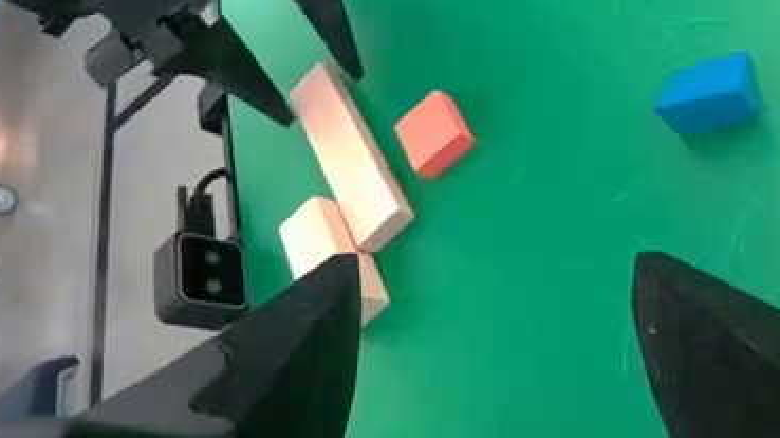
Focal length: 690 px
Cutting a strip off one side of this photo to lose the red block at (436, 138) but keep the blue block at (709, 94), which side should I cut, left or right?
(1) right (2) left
2
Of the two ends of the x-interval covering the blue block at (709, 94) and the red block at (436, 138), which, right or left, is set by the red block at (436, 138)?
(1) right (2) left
2
